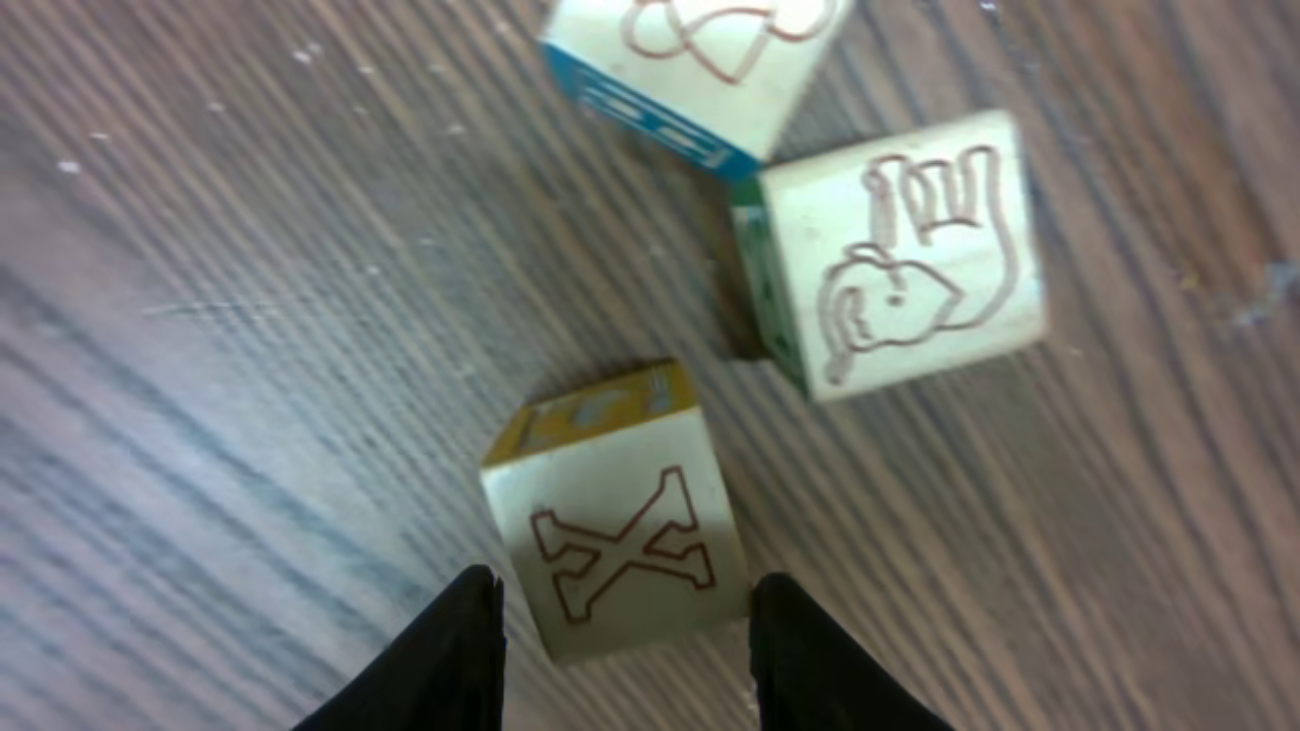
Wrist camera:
Input: Is the yellow-faced cube @ x=602, y=476 the wrong answer to 'which is more to the right in this image, the yellow-faced cube @ x=602, y=476 or the white cube @ x=882, y=226?'
Output: yes
Input: Turning the picture a quarter turn counterclockwise, is the yellow-faced cube @ x=602, y=476 then above or below the white cube @ x=882, y=226?
Output: below
